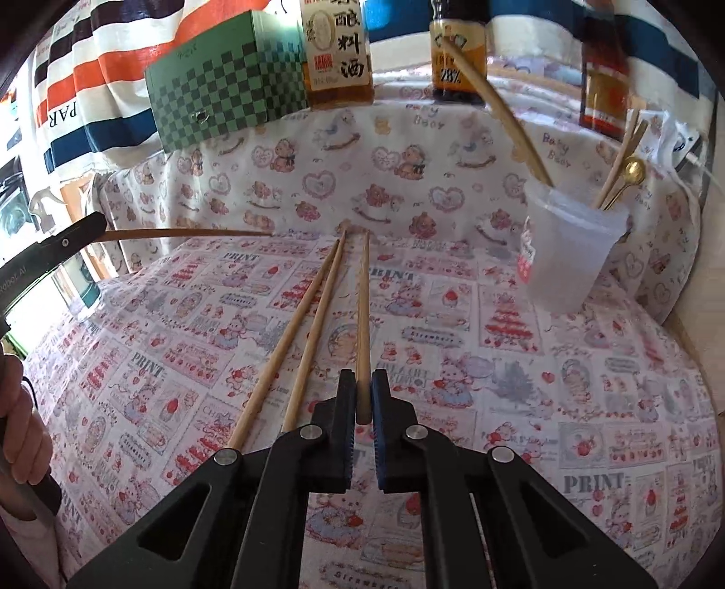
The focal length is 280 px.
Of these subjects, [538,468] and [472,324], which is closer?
[538,468]

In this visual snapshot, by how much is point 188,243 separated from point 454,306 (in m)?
0.371

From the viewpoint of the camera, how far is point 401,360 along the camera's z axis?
182 mm

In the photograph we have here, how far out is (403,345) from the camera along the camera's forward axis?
0.192m

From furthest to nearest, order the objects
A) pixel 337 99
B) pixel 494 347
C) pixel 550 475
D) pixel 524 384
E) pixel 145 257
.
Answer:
pixel 145 257 > pixel 337 99 > pixel 494 347 > pixel 524 384 > pixel 550 475

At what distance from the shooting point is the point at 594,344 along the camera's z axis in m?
0.171

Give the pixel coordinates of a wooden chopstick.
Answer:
[363, 317]

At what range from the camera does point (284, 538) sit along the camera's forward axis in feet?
0.123

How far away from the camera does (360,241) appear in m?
0.298

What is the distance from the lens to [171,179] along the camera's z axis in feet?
0.952

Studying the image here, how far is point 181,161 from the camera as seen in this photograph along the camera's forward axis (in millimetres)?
272

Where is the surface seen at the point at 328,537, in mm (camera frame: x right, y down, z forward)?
(-17, 115, 102)

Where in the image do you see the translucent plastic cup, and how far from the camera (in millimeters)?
[572, 254], 161 millimeters

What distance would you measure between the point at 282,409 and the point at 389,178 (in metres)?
0.227

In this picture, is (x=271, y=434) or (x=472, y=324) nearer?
(x=271, y=434)

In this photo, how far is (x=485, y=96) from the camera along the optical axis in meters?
0.143

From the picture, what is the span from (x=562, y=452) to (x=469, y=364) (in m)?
0.090

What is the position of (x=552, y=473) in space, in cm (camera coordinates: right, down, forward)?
(10.9, 9.6, 11.0)

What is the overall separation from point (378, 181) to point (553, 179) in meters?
0.177
